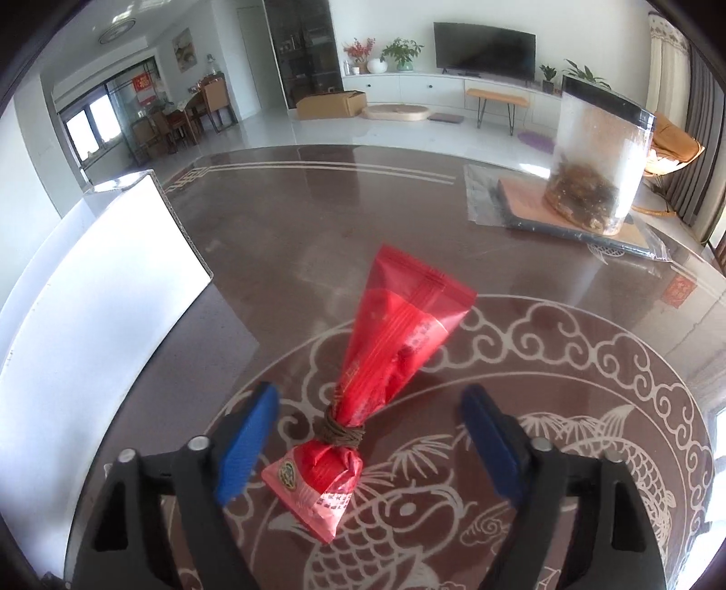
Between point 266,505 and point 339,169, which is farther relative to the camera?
point 339,169

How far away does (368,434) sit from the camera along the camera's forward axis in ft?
0.40

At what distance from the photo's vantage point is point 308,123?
2336 mm

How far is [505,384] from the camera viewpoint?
0.13 m

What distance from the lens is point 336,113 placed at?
7.027 ft

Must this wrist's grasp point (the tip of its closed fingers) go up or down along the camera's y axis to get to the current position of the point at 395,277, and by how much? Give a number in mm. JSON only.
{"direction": "up", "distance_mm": 50}

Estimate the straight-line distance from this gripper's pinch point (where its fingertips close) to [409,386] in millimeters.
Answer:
20

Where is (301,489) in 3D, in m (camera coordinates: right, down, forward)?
(-0.025, 0.067, 0.087)

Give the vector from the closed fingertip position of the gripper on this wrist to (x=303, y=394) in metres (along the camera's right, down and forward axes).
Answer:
(-0.034, 0.006, 0.007)

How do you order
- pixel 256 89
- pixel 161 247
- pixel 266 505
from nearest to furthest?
1. pixel 266 505
2. pixel 161 247
3. pixel 256 89

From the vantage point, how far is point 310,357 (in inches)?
5.87

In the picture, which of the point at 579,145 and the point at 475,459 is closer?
the point at 475,459

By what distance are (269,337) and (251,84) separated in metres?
4.78

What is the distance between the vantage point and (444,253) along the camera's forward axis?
185mm

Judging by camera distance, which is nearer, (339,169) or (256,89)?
(339,169)

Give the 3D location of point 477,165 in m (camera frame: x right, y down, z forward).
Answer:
(0.117, -0.156, 0.253)

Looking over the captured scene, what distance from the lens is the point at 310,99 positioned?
210.8 centimetres

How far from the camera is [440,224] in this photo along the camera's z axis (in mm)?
205

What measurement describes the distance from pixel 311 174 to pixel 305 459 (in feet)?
0.95

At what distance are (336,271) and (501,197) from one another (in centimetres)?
16.1

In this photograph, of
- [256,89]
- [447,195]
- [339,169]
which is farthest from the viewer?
[256,89]

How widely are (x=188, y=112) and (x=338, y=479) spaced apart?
4.65 m

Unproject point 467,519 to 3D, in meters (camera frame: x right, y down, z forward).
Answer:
(0.043, 0.090, 0.091)

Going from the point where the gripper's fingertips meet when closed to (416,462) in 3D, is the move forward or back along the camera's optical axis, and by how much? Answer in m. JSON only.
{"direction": "back", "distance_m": 0.019}

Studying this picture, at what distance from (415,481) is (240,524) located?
88mm

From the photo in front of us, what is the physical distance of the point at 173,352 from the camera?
161 millimetres

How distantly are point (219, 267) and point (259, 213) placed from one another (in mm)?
76
